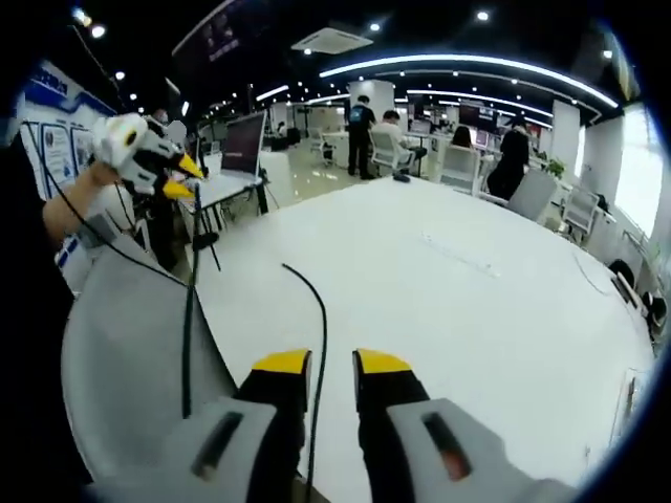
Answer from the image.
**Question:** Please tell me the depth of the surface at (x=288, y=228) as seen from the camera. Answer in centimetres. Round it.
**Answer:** 68

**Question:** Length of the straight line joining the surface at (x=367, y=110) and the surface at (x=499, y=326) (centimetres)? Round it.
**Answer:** 364

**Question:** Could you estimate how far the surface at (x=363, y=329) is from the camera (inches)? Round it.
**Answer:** 14

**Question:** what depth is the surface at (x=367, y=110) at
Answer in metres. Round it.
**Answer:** 3.01

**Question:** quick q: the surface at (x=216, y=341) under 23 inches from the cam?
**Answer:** yes

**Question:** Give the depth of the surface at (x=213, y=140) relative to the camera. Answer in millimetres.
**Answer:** 4515

